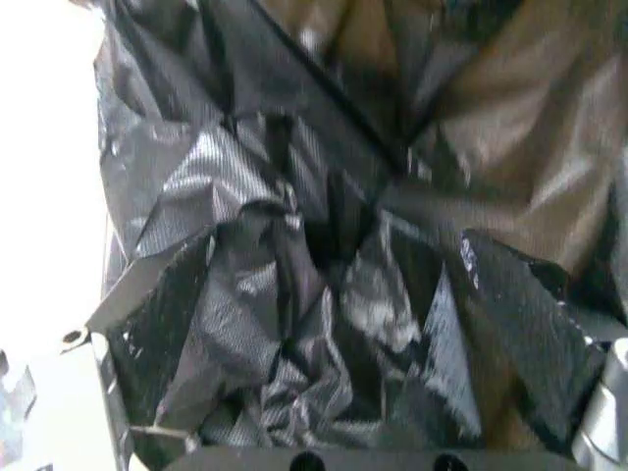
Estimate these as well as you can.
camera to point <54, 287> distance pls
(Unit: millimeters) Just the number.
224
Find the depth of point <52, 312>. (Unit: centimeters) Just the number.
23
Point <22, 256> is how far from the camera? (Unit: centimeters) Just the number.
21
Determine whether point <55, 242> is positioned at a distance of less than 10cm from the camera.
No.
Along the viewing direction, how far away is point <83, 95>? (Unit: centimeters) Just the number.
20
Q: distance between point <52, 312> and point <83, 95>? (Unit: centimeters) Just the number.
12
